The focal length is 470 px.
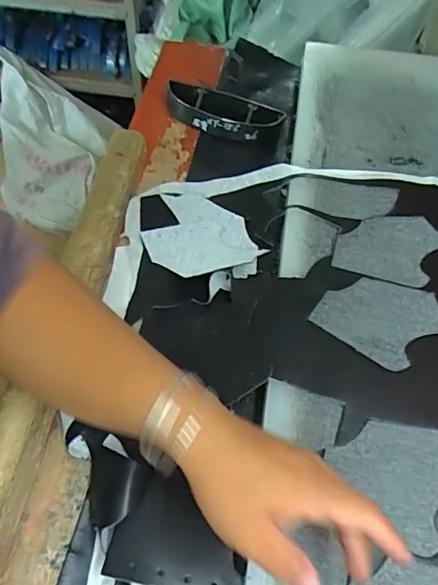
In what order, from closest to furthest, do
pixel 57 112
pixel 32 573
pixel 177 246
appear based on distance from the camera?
pixel 32 573
pixel 177 246
pixel 57 112

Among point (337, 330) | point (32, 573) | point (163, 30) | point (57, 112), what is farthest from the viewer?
point (57, 112)

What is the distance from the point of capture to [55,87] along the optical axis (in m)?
1.469

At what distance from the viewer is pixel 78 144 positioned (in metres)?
1.512

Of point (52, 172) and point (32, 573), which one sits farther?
point (52, 172)

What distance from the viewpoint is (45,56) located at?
5.033ft

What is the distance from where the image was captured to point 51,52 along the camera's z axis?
1.521 meters

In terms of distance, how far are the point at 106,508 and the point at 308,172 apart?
459 millimetres

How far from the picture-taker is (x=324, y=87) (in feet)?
2.449

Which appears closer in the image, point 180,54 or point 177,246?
point 177,246

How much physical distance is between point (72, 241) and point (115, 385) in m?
0.240

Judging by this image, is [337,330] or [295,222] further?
[295,222]

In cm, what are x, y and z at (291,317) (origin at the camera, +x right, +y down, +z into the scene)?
(7.7, 2.7, 49.0)

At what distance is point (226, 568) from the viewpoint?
0.357m

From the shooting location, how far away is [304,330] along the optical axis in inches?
19.11

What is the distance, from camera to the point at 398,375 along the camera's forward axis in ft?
1.509

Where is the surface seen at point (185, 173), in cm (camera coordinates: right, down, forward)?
(-4.5, -15.8, 61.8)

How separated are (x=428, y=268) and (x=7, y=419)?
46.4 cm

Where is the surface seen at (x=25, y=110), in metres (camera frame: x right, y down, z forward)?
(-0.611, -0.573, 1.469)

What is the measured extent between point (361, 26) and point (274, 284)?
593mm

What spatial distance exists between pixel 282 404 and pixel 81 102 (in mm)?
1379

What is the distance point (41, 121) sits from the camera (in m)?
1.482

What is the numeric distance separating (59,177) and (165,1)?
2.006ft
